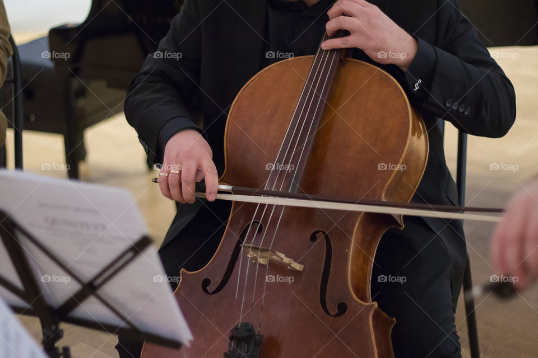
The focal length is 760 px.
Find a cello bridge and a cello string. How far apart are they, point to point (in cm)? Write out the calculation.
Cello bridge: pixel (271, 257), depth ≈ 112.5 cm
Cello string: pixel (286, 172), depth ≈ 121.4 cm
Offset in the image plane ≈ 12.9 cm
Depth offset = 121.4 − 112.5 = 8.9 cm
Distance = √(offset in the image plane² + depth offset²) = √(12.9² + 8.9²) = 15.7 cm
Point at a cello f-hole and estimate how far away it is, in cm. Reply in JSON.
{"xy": [327, 274], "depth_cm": 112.1}
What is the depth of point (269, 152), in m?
1.265
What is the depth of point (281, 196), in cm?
117.0
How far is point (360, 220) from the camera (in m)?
1.164
